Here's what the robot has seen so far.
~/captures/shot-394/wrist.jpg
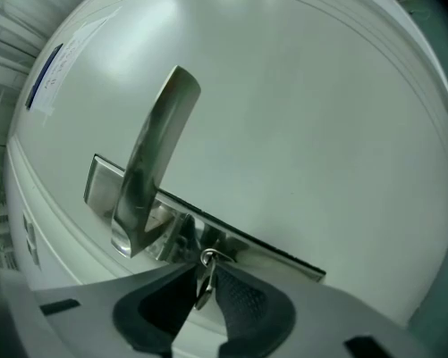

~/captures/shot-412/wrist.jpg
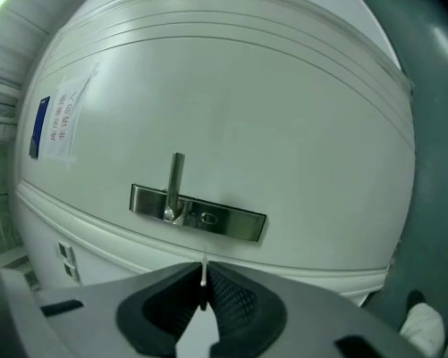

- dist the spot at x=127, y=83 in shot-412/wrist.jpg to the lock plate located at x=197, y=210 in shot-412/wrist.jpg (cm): 39.1
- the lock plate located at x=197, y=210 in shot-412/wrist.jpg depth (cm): 28.6
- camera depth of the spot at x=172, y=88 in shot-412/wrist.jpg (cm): 28.6
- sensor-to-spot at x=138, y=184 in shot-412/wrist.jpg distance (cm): 28.8
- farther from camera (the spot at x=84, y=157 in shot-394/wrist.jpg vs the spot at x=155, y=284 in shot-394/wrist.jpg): spot at x=84, y=157 in shot-394/wrist.jpg
